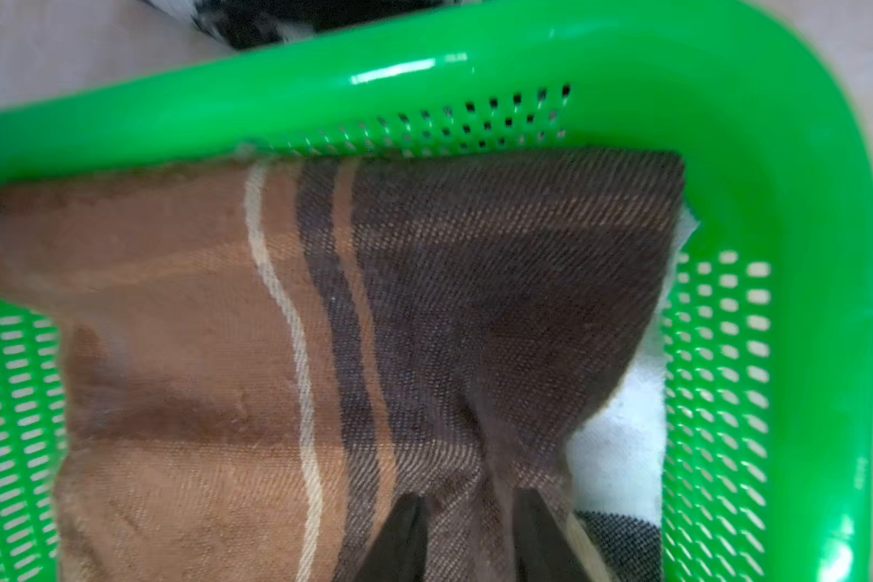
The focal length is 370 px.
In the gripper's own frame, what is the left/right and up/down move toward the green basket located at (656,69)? Right: 5.3 cm, then up: 9.9 cm.
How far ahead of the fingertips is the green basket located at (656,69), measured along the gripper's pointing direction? 5.7 cm.
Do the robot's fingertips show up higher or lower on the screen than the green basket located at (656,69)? Lower.
